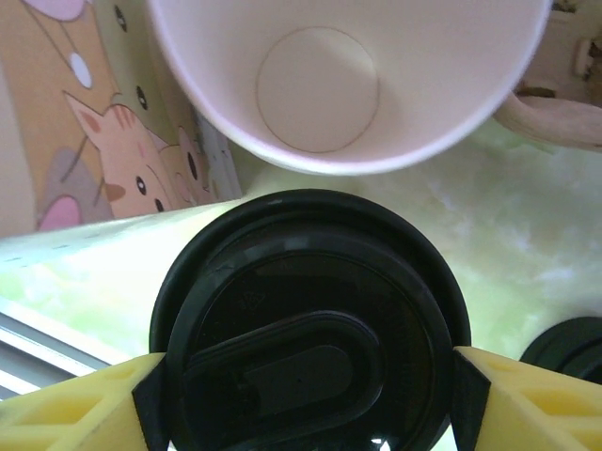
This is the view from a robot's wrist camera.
Check if the black lid at pixel (569,349) is closer to camera than the takeout coffee at pixel (310,311).
No.
Check if the spot at (226,361) is closer to camera than the spot at (573,308).
Yes.
Check if the spot at (378,287) is closer to camera than the spot at (324,81).
Yes.
Check if the spot at (74,333) is closer to camera than the spot at (284,263).
No.
Calculate the distance from the black lid at pixel (569,349) to the takeout coffee at pixel (310,311). A rough figure will do. Reply in plain English.
It comes to 185 mm.
Measure the straight-line distance from the spot at (480,365) to the spot at (284,263). A rough figure will do. Reply in plain English.
About 48 mm apart.
